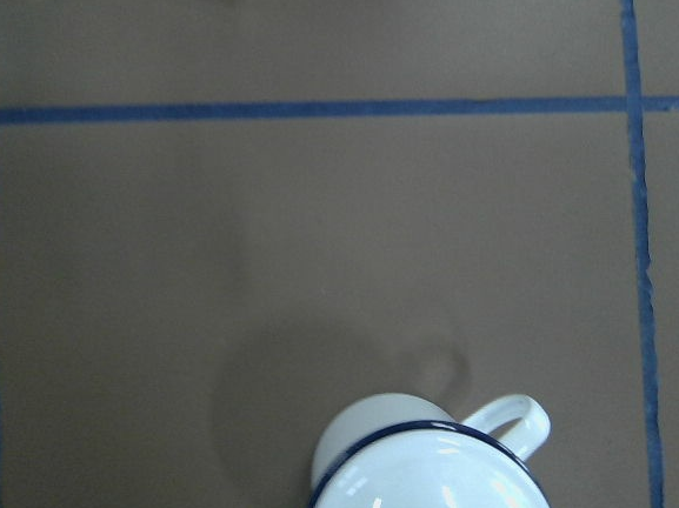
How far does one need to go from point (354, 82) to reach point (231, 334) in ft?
0.568

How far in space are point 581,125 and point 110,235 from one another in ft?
0.987

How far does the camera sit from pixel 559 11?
0.354 metres

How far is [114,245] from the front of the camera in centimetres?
32.9

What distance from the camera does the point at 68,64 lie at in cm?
33.5

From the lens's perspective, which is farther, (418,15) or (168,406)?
(418,15)

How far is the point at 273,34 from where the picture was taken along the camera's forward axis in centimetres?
34.3

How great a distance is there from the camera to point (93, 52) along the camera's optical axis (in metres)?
0.336

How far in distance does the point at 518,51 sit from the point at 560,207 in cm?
10.3

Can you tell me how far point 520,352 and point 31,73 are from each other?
0.346 meters

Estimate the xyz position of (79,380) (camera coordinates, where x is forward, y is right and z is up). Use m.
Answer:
(0.322, -0.155, -0.075)

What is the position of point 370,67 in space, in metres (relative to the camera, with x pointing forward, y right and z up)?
(0.345, 0.019, 0.116)

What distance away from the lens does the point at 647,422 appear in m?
0.340

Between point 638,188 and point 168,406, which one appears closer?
point 168,406

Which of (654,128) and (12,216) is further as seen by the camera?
(654,128)

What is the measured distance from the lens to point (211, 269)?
331 millimetres

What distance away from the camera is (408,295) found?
336 mm

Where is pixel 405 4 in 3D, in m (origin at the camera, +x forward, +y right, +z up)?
(0.349, 0.041, 0.158)

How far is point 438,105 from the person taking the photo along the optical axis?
34.5cm

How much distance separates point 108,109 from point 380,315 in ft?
0.686

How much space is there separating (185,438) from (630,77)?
357 mm
